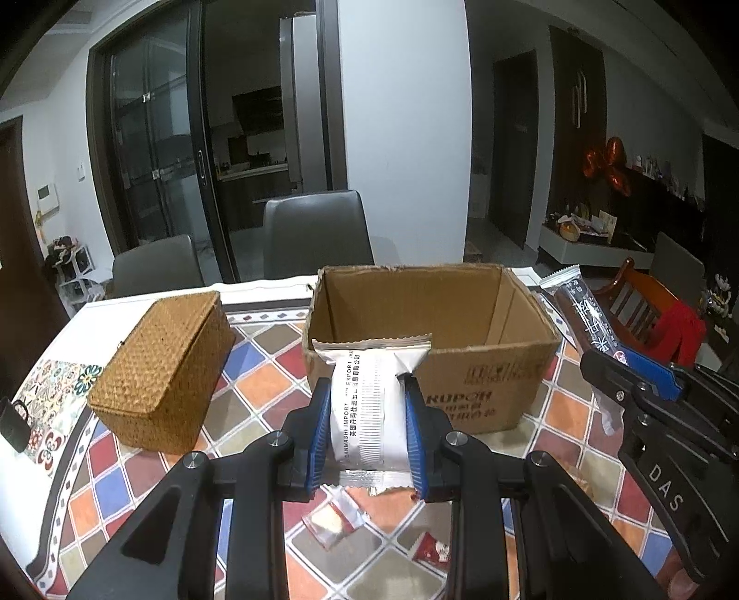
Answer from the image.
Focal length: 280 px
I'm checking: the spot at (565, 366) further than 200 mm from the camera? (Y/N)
Y
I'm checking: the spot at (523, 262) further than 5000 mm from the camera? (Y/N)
N
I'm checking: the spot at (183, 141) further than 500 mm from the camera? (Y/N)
Y
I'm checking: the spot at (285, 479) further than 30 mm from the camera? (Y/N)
Y
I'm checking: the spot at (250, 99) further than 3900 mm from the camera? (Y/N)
N
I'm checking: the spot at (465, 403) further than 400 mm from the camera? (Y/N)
N
